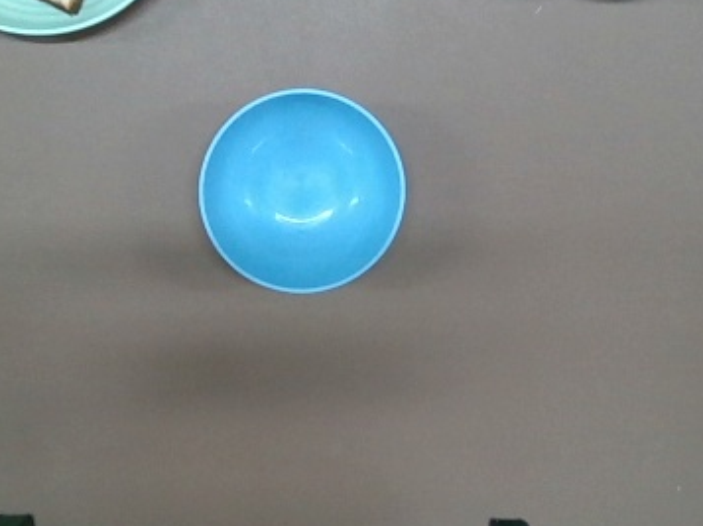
Input: I need the width of the blue bowl at 300,184.
Output: The physical width of the blue bowl at 300,184 comes out to 13.5 centimeters.
Input: Checking: how far is the blue bowl at 300,184 from my camera right now?
Output: The depth at the blue bowl at 300,184 is 54.0 centimeters.
